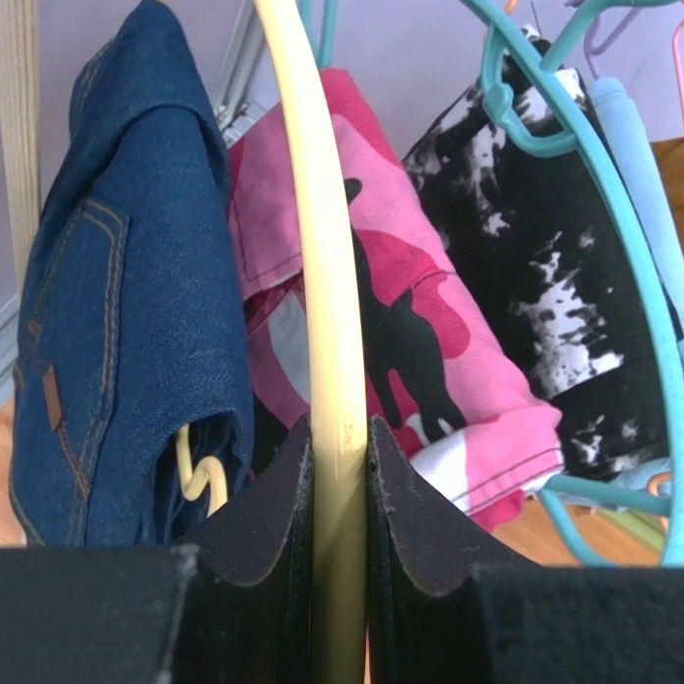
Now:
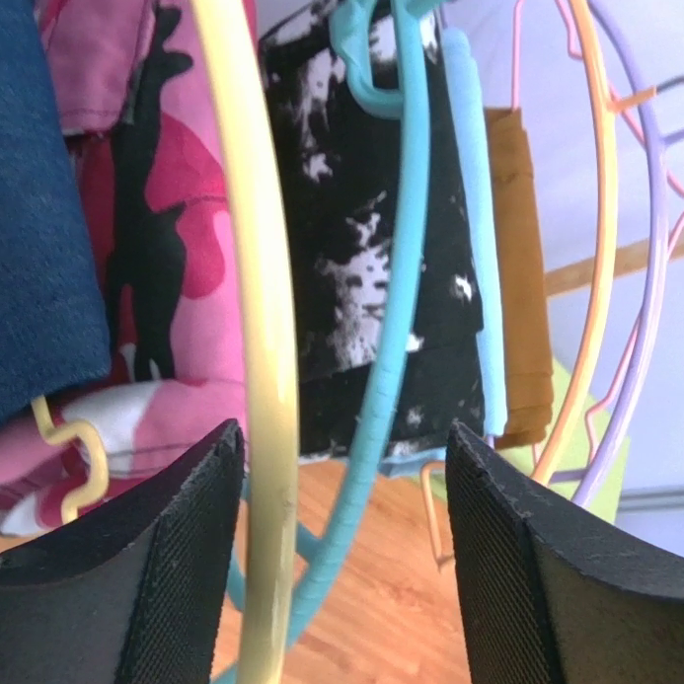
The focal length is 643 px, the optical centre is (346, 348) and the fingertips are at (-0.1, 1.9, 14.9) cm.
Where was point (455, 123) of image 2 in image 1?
[620, 160]
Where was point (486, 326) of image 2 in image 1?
out of view
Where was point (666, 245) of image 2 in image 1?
out of view
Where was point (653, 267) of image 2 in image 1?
out of view
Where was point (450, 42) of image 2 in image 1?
[604, 90]
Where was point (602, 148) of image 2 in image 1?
out of view
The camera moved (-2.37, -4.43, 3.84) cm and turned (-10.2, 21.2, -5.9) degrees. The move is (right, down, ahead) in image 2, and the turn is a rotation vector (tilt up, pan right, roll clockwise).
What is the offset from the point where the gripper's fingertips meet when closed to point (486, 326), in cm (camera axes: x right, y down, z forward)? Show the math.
In image 1: out of view, so can't triangulate
Depth ≈ 32.3 cm
Right of the camera = (x - centre x) · depth / focal length = (486 - 346) · 32.3 / 643 = 7.0 cm
Down from the camera = (y - centre y) · depth / focal length = (326 - 348) · 32.3 / 643 = -1.1 cm
From the fingertips = (right, down, depth) - fingertips = (7.0, -1.1, 32.3) - (-0.1, 1.9, 14.9) = (7.1, -3.0, 17.4) cm
Is that point where the fingertips would close? no
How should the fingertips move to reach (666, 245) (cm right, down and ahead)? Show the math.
In image 1: out of view, so can't triangulate
Depth ≈ 30.9 cm
Right of the camera = (x - centre x) · depth / focal length = (666 - 346) · 30.9 / 643 = 15.4 cm
Down from the camera = (y - centre y) · depth / focal length = (245 - 348) · 30.9 / 643 = -4.9 cm
From the fingertips = (right, down, depth) - fingertips = (15.4, -4.9, 30.9) - (-0.1, 1.9, 14.9) = (15.5, -6.8, 16.0) cm
Is that point where the fingertips would close? no
